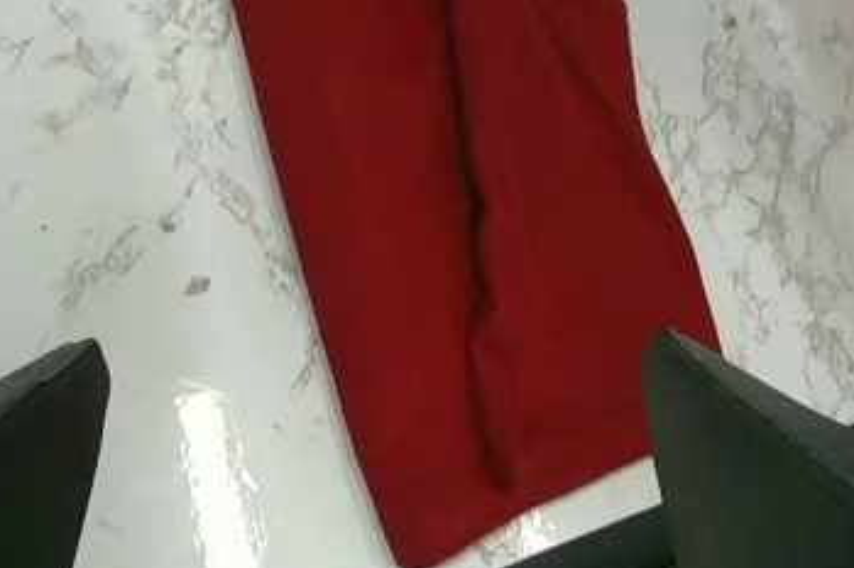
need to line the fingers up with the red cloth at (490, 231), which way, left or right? right
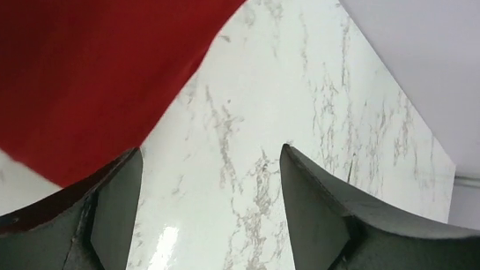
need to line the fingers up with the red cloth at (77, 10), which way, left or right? left
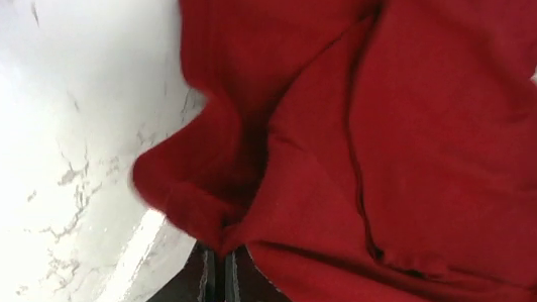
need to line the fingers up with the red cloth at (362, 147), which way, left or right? right
